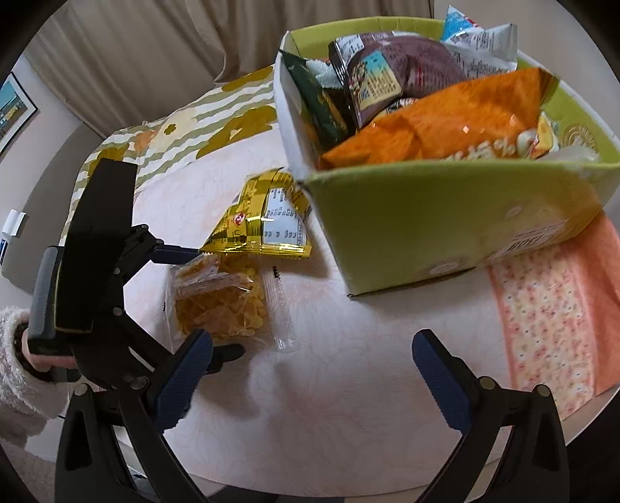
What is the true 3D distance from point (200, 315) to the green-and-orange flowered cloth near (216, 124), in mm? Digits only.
841
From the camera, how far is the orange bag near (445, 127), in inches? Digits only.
2.7
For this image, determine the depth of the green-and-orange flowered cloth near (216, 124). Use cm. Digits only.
72.9
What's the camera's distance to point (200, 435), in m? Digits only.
0.153
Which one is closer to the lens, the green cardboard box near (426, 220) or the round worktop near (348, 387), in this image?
green cardboard box
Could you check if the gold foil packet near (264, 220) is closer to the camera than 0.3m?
yes
